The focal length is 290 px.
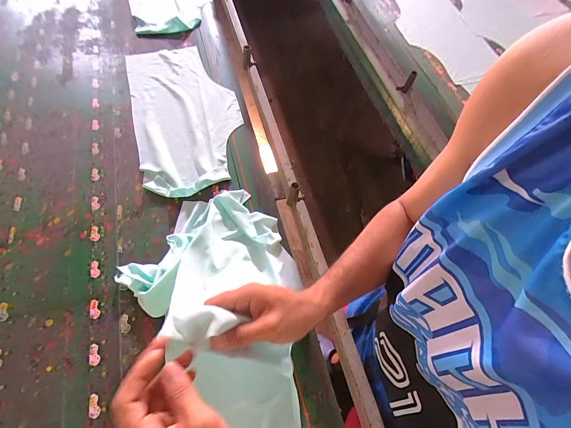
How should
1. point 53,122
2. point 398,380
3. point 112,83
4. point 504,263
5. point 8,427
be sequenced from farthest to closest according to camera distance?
point 112,83
point 53,122
point 8,427
point 398,380
point 504,263

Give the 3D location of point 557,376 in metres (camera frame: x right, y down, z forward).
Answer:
(0.165, 0.099, 0.174)

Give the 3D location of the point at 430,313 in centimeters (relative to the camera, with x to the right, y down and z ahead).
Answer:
(15.5, 10.6, 30.5)

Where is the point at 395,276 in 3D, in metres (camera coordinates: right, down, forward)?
(0.152, 0.086, 0.394)

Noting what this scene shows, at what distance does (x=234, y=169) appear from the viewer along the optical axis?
0.674 m

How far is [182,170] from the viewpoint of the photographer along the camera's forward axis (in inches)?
26.21

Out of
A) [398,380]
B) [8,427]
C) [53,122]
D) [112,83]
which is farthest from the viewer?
[112,83]

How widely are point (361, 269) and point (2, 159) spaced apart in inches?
32.80

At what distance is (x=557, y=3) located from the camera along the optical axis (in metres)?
1.234

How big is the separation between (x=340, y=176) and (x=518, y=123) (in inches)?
65.04

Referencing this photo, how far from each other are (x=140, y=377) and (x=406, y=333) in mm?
290

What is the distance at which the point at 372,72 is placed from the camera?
3.368 feet

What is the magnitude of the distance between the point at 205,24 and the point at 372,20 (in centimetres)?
57.7

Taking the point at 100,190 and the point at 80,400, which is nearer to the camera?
the point at 80,400

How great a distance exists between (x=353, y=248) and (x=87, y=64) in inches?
37.55

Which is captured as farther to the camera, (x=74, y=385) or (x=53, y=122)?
(x=53, y=122)

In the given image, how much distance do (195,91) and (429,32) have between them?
3.014 ft

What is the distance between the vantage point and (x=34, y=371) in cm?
47.6

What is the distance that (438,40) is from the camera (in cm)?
109.9

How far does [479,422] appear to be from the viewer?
25.5cm

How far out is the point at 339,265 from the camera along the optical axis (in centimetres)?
38.4

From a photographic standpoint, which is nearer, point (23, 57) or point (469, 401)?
point (469, 401)

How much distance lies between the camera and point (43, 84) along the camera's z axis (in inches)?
31.21
